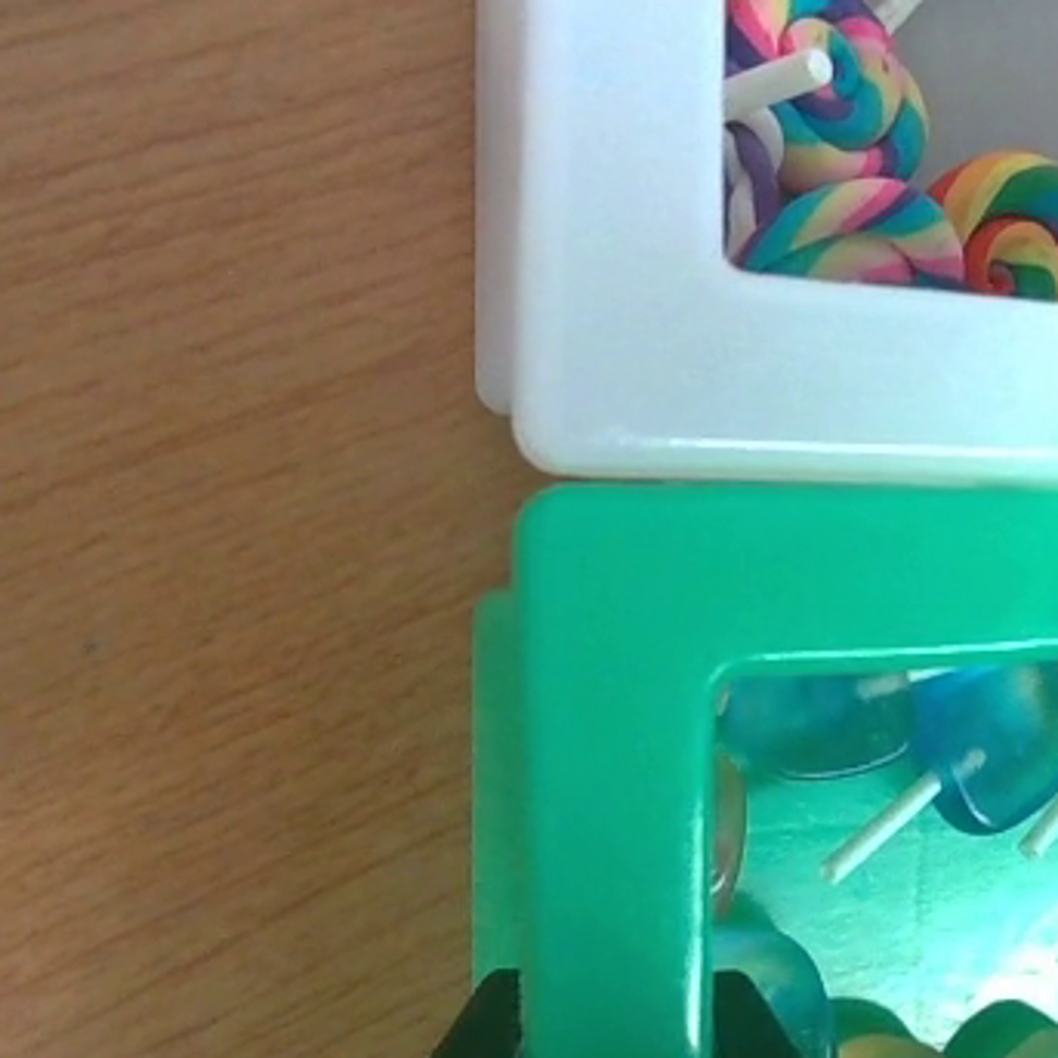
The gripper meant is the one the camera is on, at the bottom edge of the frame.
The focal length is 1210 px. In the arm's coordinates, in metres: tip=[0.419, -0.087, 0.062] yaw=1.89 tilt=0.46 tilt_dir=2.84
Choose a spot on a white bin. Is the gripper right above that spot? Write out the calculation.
White bin: at (596, 174)
Spot straight below the gripper: (620, 1045)
Error right in the picture ≈ -0.007 m
Error up in the picture ≈ 0.060 m
Picture right, in the arm's axes = (cos(yaw), sin(yaw)) = (cos(1.89), sin(1.89)) = (-0.314, 0.949)
Picture up, in the arm's axes = (-sin(yaw), cos(yaw)) = (-0.949, -0.314)
Move = error right · picture right + error up · picture up = -0.007 · (-0.314, 0.949) + 0.060 · (-0.949, -0.314) = (-0.055, -0.025) m
Goal = tip + move = (0.419, -0.087) + (-0.055, -0.025) = (0.364, -0.112) m
Distance to move = √((-0.055)² + (-0.025)²) = 0.060 m
Lined up (within 0.02 m)? 0.060 ≥ 0.02, so no
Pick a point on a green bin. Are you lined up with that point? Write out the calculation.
Green bin: at (596, 794)
Spot straight below the gripper: (620, 1045)
Error right in the picture ≈ -0.007 m
Error up in the picture ≈ 0.026 m
Picture right, in the arm's axes = (cos(yaw), sin(yaw)) = (cos(1.89), sin(1.89)) = (-0.314, 0.949)
Picture up, in the arm's axes = (-sin(yaw), cos(yaw)) = (-0.949, -0.314)
Move = error right · picture right + error up · picture up = -0.007 · (-0.314, 0.949) + 0.026 · (-0.949, -0.314) = (-0.022, -0.015) m
Goal = tip + move = (0.419, -0.087) + (-0.022, -0.015) = (0.397, -0.102) m
Distance to move = √((-0.022)² + (-0.015)²) = 0.027 m
Lined up (within 0.02 m)? 0.027 ≥ 0.02, so no
